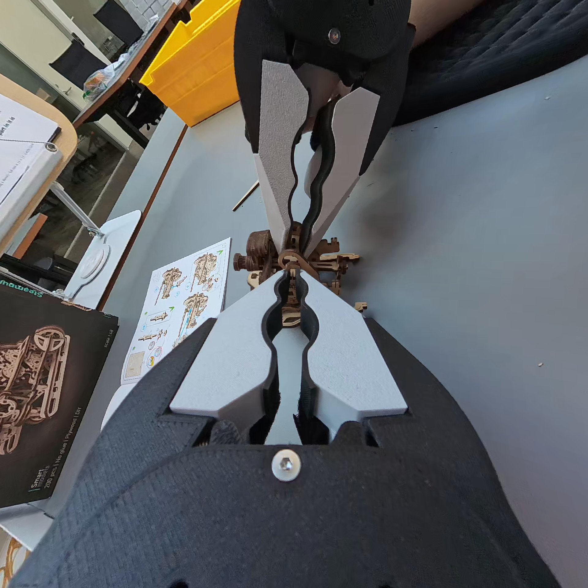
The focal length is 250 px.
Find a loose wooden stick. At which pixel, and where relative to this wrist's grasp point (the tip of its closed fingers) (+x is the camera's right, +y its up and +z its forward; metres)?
(246, 195), offset (-0.059, 0.108, 0.156)

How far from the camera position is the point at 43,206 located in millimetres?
4470

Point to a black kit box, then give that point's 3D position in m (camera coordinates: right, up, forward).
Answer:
(47, 382), at (-0.263, -0.094, 0.264)

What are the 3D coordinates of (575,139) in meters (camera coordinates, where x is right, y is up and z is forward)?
(0.178, 0.098, 0.156)

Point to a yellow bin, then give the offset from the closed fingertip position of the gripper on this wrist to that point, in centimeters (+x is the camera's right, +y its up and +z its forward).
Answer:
(197, 73), offset (-16.3, 35.9, 26.4)

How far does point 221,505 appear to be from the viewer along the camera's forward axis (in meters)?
0.04

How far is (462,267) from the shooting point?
158mm

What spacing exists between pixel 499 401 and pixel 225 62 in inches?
21.56

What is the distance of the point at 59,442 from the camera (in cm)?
26.8

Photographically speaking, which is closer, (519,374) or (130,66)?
(519,374)

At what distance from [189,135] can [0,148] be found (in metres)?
0.29

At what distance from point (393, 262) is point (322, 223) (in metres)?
0.07

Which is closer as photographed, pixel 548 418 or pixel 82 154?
pixel 548 418

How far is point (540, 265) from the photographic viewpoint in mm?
139

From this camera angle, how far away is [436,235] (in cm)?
17.5

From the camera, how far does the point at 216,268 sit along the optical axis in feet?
0.92

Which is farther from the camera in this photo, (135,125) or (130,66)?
(135,125)

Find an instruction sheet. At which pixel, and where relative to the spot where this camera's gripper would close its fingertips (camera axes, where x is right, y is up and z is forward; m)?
(187, 295), offset (-0.122, -0.017, 0.133)

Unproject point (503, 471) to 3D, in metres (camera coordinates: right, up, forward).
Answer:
(0.097, -0.082, 0.114)

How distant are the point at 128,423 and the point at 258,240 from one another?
11.8 cm

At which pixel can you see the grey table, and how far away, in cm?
(477,254), 15.7 cm

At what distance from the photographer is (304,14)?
0.373 feet

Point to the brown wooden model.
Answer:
(327,258)
